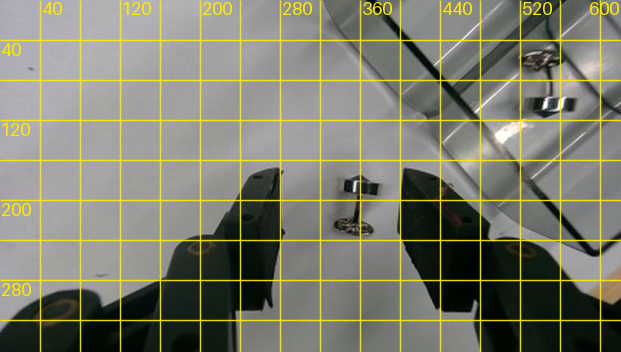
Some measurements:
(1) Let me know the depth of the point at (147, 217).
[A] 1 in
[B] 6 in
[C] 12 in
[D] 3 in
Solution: [B]
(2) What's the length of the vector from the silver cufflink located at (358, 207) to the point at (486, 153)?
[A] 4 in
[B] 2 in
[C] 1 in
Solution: [B]
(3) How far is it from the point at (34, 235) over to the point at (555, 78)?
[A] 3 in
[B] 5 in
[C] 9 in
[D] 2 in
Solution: [C]
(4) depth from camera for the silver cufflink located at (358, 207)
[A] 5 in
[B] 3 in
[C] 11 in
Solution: [A]
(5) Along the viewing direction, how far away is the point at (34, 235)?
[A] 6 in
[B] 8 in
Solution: [A]
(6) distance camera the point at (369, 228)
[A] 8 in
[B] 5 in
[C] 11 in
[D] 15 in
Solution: [B]
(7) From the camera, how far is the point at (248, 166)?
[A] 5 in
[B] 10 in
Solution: [A]
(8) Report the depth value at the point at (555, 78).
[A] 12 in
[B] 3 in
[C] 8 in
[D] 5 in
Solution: [D]
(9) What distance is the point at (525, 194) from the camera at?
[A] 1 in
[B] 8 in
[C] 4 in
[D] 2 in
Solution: [C]
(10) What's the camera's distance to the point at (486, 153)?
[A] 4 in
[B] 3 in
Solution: [A]
